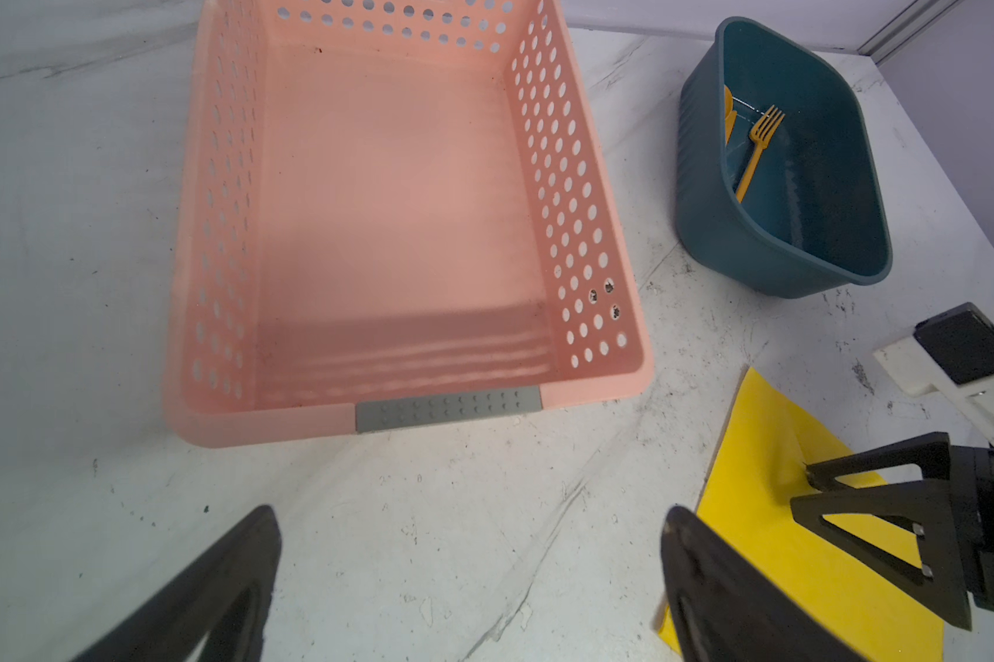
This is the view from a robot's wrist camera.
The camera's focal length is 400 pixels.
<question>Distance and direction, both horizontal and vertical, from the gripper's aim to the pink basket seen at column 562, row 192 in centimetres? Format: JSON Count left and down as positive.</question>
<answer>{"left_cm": -6.3, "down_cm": -3.2}</answer>
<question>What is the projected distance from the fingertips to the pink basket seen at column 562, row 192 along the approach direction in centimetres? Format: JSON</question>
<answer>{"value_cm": 21.0}</answer>
